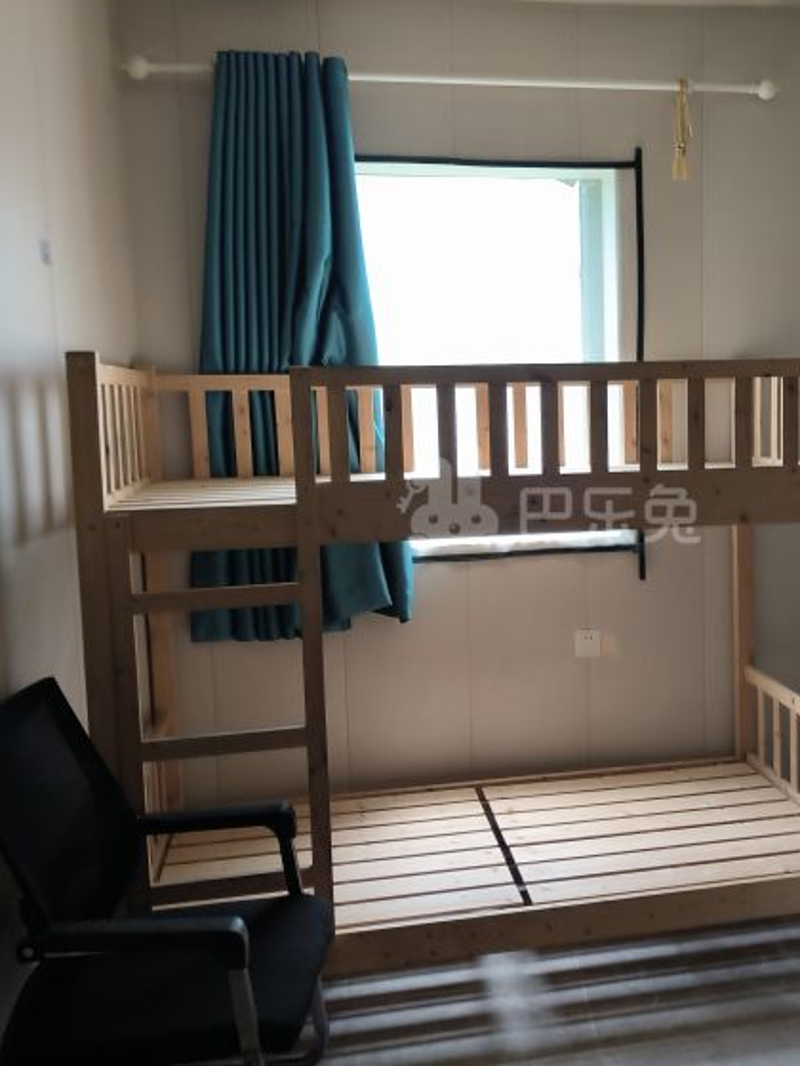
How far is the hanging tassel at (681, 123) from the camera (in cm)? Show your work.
Opposite edges: (684, 79), (681, 180)
Actual size ≈ 33.6 cm
Size in pixels = √((684 - 681)² + (180 - 79)²) = 101 px
Focal length ≈ 1060 px
Depth = focal length × actual size / size in pixels = 1060 × 33.6 / 101 = 352.6 cm
